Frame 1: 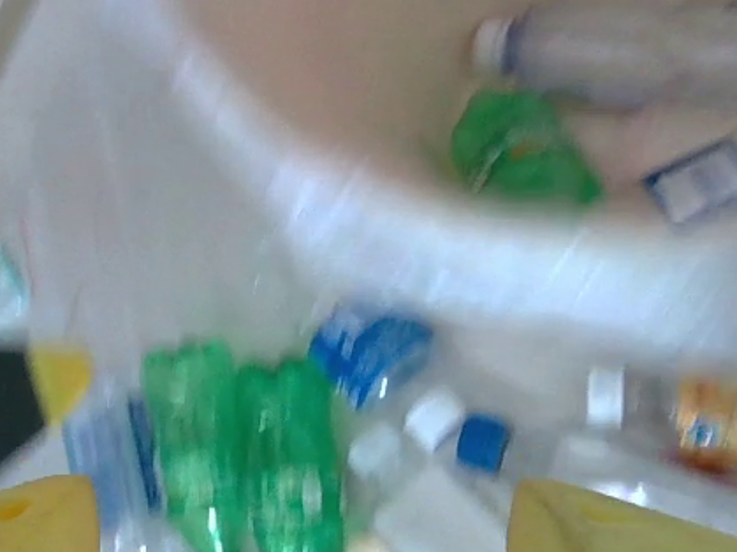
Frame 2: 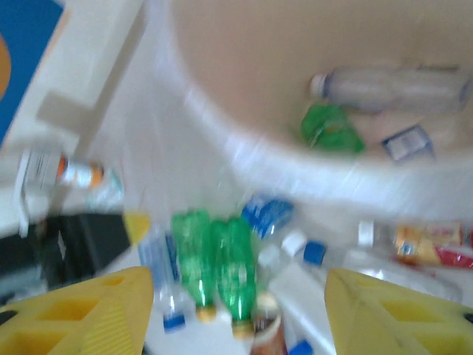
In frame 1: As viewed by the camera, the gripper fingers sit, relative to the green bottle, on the left.
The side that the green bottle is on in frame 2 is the right.
